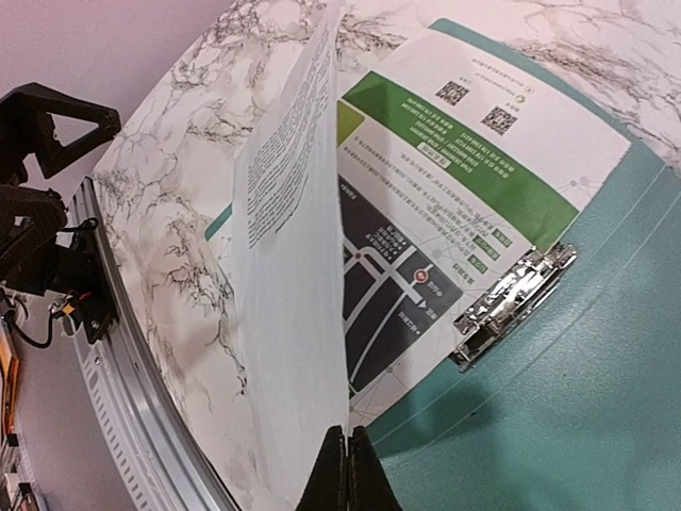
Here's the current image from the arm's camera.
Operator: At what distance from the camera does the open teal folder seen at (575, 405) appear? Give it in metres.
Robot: That's 0.168 m.
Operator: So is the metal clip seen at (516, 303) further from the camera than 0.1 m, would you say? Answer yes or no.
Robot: yes
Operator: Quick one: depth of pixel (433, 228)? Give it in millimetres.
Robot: Estimated at 230 mm.
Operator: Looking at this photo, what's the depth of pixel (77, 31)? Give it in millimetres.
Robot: Maybe 361 mm.
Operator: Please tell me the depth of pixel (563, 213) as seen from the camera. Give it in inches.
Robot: Approximately 7.8 in.
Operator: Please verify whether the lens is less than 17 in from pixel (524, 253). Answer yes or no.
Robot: yes
